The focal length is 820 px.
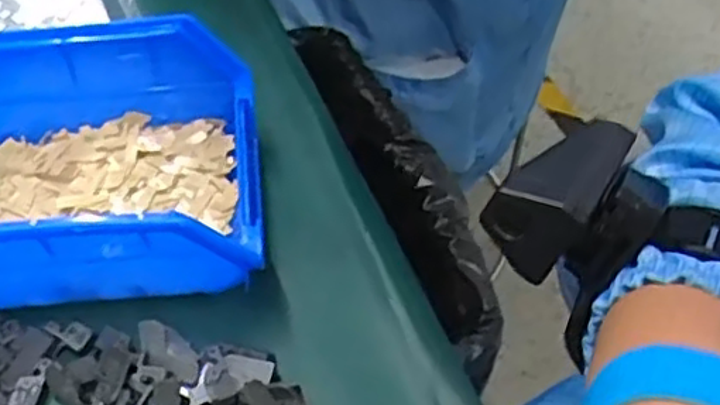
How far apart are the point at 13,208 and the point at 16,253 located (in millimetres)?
71

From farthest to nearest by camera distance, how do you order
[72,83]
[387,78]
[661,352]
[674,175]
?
[387,78], [72,83], [674,175], [661,352]

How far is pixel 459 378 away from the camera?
323mm

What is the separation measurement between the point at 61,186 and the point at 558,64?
120.4cm

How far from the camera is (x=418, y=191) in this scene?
0.563 m

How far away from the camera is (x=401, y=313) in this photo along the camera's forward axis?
1.114ft

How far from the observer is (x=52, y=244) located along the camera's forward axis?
0.975 feet

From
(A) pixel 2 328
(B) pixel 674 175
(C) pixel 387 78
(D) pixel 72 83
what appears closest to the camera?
(B) pixel 674 175

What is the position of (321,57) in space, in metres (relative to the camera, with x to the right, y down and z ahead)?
(-0.030, -0.113, 0.635)

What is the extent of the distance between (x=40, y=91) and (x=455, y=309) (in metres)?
0.287

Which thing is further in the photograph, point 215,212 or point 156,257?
point 215,212

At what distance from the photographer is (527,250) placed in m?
0.277

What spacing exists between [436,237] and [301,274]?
20.2cm

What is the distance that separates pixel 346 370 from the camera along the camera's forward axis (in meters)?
0.333

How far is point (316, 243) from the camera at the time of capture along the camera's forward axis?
36.0cm

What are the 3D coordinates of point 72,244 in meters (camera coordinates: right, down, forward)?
(-0.106, 0.016, 0.299)

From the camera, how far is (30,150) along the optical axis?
0.375m

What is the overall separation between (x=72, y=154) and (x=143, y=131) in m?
0.034

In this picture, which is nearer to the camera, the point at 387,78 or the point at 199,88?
the point at 199,88

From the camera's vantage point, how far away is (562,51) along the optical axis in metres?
1.443

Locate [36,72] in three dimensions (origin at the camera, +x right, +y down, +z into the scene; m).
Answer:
(-0.144, -0.058, 0.353)

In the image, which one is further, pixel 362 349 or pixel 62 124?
pixel 62 124

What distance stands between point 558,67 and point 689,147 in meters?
1.190
